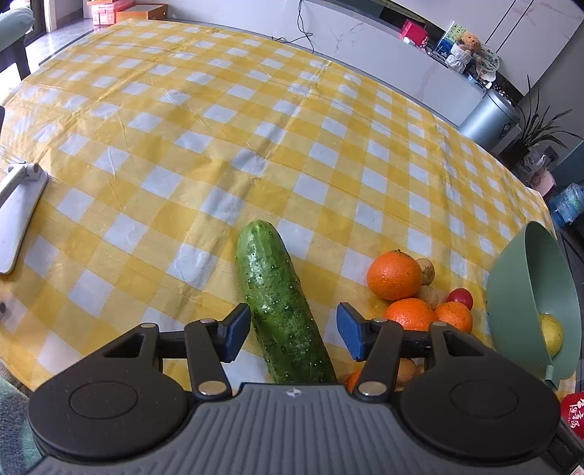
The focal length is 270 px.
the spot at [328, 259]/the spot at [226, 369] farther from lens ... spot at [328, 259]
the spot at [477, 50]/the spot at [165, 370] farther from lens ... spot at [477, 50]
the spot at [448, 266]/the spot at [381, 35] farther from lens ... spot at [381, 35]
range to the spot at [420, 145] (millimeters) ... 357
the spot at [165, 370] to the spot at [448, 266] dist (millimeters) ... 280
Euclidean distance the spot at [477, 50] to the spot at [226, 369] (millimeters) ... 1998
